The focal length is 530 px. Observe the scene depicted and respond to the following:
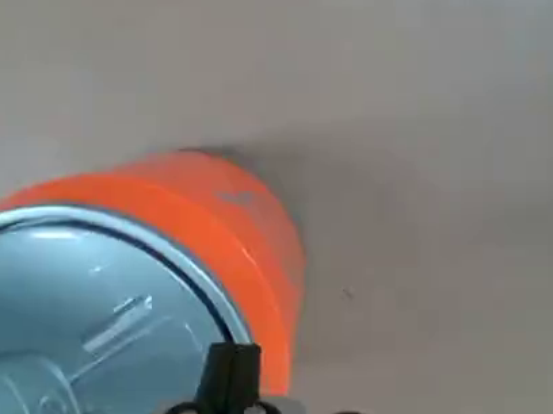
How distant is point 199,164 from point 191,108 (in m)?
0.07

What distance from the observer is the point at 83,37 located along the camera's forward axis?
0.38 meters

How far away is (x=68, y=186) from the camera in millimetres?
192

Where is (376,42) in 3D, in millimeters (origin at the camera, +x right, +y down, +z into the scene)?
(70, -116, 365)

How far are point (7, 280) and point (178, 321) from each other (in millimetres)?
62

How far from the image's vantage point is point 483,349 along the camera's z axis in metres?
0.39

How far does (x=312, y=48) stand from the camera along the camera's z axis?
14.57 inches

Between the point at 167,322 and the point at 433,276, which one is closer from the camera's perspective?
the point at 167,322

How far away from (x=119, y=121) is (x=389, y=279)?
0.23 metres

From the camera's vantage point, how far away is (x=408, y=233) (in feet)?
1.26

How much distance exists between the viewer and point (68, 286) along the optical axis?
182 mm

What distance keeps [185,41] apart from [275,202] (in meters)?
0.14

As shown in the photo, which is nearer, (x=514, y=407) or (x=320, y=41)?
(x=320, y=41)

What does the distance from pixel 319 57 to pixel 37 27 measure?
21.3 cm

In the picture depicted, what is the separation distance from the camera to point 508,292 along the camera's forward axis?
384 millimetres

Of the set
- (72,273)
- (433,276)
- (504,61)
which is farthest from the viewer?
(433,276)

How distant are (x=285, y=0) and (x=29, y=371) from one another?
288 mm

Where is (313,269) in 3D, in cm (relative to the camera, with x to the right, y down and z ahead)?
(2.8, 4.6, 39.3)

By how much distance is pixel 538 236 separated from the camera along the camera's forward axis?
376 mm

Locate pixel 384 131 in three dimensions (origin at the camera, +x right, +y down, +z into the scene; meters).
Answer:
(0.077, -0.054, 0.374)

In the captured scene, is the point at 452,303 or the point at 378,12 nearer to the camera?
the point at 378,12

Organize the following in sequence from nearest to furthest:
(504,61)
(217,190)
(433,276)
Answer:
(217,190), (504,61), (433,276)

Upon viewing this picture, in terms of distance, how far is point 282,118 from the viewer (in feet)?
1.24
